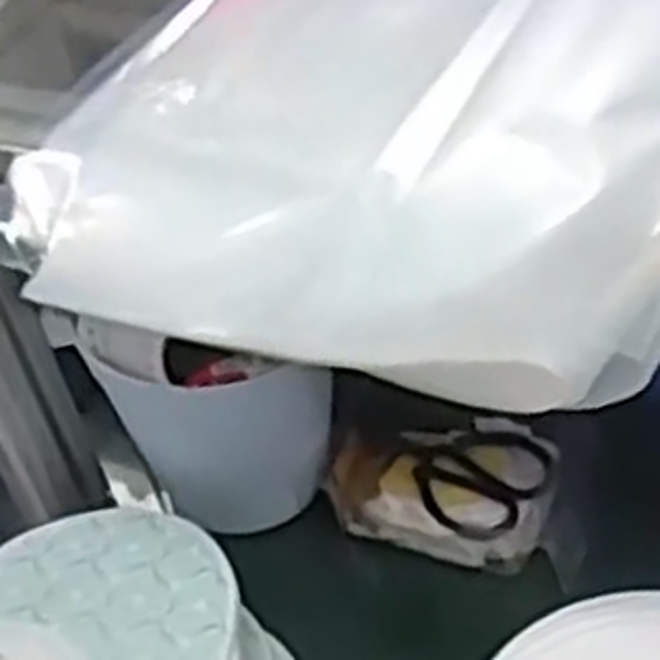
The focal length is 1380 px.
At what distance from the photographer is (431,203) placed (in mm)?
518

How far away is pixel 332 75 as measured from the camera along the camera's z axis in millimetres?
577

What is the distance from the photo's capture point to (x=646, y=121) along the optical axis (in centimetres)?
50.9

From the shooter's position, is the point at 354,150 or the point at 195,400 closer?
the point at 354,150

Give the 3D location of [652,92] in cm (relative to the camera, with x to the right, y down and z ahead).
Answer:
(12.3, -9.1, 52.0)

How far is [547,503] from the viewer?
0.753 m

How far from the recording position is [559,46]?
0.557m

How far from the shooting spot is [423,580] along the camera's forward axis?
2.628 ft

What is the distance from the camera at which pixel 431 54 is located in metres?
0.572

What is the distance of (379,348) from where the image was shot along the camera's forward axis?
1.557 feet

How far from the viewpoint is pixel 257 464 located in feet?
2.592

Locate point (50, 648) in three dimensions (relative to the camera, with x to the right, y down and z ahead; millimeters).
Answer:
(-139, 160, 704)

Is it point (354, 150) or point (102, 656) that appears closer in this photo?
point (354, 150)

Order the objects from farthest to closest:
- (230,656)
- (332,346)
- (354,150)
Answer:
(230,656) → (354,150) → (332,346)

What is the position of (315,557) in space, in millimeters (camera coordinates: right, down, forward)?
(-9, 146, 884)

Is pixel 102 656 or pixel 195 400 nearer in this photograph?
pixel 102 656

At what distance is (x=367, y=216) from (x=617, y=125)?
10.0cm

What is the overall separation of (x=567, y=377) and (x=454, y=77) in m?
0.174

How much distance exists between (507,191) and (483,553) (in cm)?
30.8

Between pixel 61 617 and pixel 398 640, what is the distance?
0.258 m

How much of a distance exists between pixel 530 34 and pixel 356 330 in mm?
163

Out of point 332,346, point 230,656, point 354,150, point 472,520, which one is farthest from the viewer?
point 472,520

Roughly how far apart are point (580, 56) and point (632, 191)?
8.8cm
